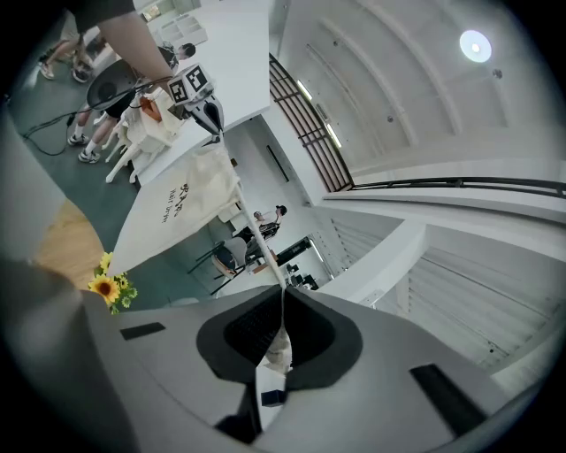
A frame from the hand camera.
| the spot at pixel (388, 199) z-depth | 1.36 m |
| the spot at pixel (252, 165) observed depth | 3.73 m |
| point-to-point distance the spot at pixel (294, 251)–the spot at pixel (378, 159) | 5.08 m |
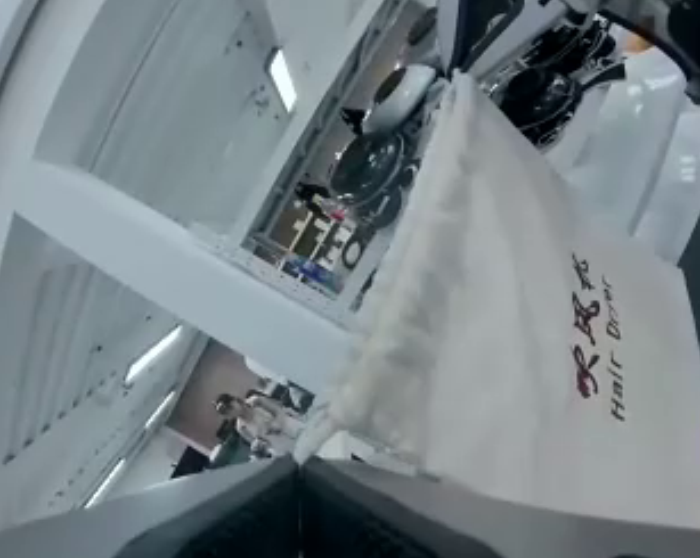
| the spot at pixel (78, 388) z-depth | 2.57 m |
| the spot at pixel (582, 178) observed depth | 1.59 m |
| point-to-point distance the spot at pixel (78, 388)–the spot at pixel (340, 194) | 3.14 m |
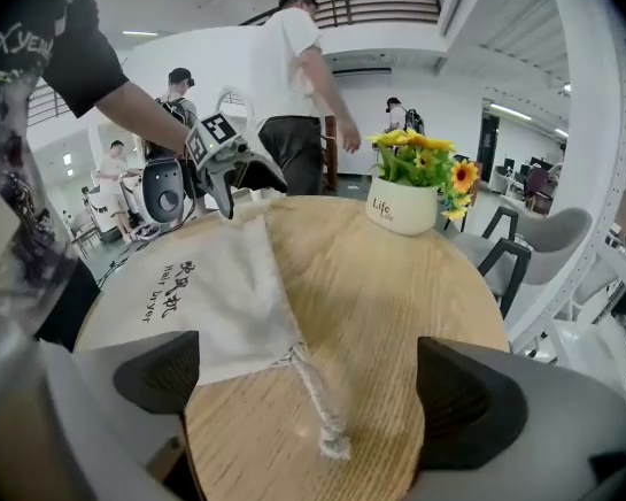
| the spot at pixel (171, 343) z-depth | 0.07 m |
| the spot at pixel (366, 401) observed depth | 0.09 m |
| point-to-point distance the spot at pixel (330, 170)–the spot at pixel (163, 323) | 3.22 m |
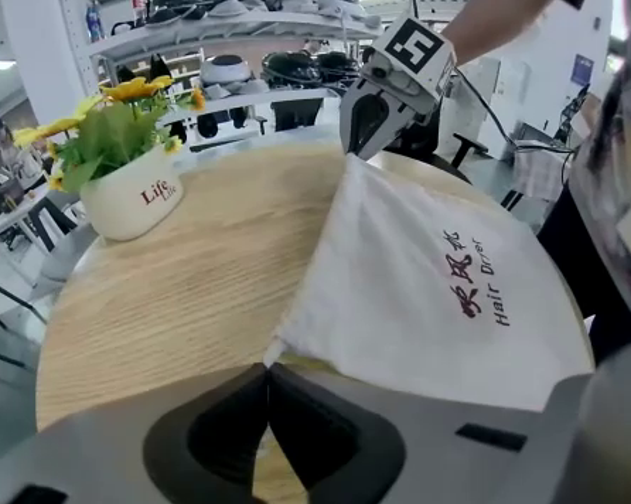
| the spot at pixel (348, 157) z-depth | 0.29 m |
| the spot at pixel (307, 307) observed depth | 0.14 m |
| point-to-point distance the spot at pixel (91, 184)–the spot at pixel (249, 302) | 0.20 m |
